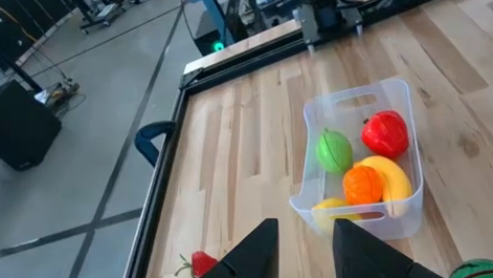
> If the arm picks up objects in order from the right of the image to the left, which does it grab first, the strawberry located at (202, 258) or the banana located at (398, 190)?
[A] the strawberry [B] the banana
B
> If the arm on the image's left takes whichever of the two is further left, which does it take, the strawberry located at (202, 258) or the red fruit located at (384, 131)?
[A] the red fruit [B] the strawberry
B
> Reading the picture as a north-up map, is the red fruit located at (384, 131) further south than the strawberry located at (202, 258)?
[A] no [B] yes
A
> Would packing the banana away shrink the tally of items right of the gripper in the camera's view?
[A] no [B] yes
B
